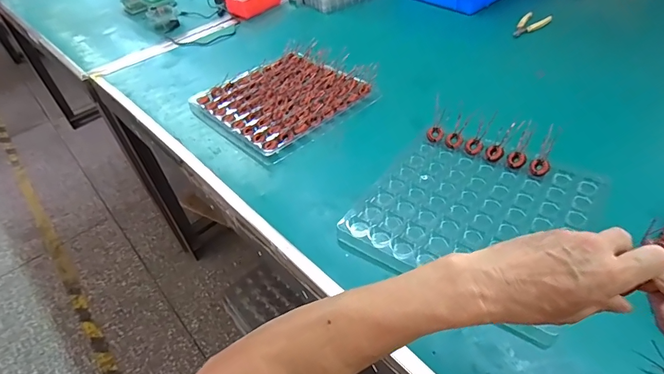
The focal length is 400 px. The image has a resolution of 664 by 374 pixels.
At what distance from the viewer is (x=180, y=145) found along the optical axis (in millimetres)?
743

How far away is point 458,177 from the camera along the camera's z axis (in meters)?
0.62

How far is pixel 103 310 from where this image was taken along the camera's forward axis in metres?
1.34

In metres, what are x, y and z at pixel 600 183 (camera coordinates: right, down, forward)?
(0.386, -0.005, 0.578)

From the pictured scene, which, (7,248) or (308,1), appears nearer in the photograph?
(308,1)

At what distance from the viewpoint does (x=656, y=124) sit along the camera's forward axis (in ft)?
2.44

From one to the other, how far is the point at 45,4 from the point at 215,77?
1.03 metres

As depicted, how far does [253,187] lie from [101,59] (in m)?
0.78

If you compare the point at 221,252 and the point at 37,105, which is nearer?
the point at 221,252

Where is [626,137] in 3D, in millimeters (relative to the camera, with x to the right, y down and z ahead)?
(583, -97, 796)

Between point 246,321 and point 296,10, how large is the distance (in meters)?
0.88

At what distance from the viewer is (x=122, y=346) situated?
124.6 centimetres

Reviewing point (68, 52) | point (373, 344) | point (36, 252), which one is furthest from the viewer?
point (36, 252)

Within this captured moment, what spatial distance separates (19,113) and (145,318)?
1701 millimetres

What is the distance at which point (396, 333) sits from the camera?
0.944ft

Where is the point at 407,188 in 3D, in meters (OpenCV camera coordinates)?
(0.115, 0.003, 0.607)

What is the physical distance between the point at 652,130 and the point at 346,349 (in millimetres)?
785

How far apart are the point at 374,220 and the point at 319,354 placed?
0.29 m

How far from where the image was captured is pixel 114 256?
1.50m

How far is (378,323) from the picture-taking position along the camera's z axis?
0.29 m

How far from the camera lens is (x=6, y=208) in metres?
1.72

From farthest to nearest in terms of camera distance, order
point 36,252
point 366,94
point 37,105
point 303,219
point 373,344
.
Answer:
point 37,105 > point 36,252 > point 366,94 > point 303,219 > point 373,344

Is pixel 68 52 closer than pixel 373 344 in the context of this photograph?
No
